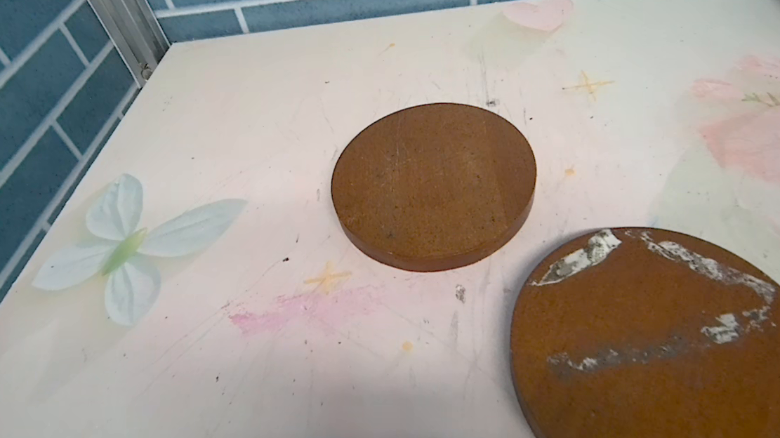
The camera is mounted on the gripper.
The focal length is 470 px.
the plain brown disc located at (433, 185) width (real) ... 10.9 cm.
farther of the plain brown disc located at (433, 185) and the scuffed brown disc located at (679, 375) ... The plain brown disc.
